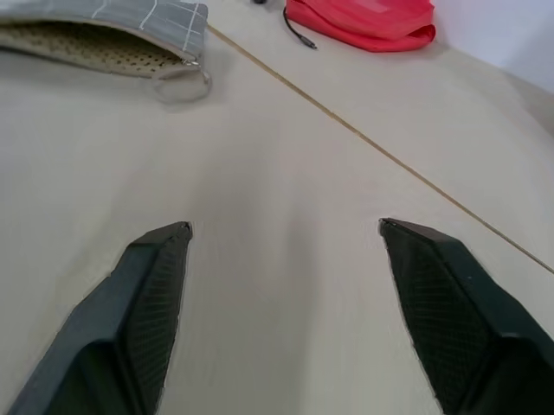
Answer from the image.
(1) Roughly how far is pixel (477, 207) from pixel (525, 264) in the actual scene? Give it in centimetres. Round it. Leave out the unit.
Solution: 6
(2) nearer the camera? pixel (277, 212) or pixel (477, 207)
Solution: pixel (277, 212)
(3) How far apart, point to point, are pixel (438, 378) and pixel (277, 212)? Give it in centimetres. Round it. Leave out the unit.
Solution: 16
